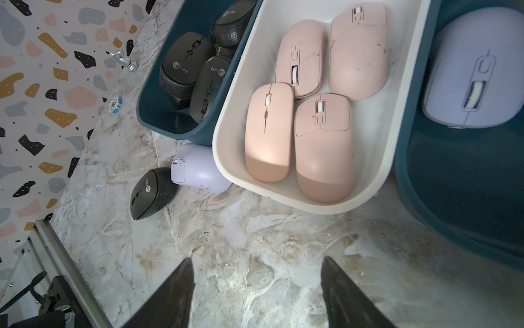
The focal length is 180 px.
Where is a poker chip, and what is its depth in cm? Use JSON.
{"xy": [115, 104], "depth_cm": 44.1}
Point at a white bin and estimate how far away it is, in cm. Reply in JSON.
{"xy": [226, 136], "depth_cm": 20.7}
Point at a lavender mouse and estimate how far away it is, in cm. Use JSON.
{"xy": [198, 172], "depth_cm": 23.7}
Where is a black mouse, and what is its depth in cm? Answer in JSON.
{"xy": [151, 193], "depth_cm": 27.1}
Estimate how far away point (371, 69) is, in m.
0.182
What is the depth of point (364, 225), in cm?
17.6
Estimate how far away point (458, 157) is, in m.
0.157
